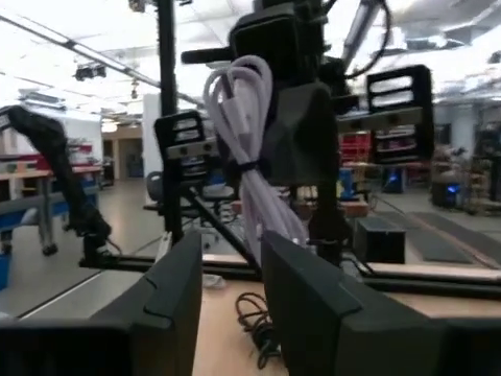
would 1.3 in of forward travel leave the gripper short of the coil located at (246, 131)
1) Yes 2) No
1
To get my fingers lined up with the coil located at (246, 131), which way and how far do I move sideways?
right: 0.3 in
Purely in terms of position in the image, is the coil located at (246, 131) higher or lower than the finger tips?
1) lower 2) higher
2
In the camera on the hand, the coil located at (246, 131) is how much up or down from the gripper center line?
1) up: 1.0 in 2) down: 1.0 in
1
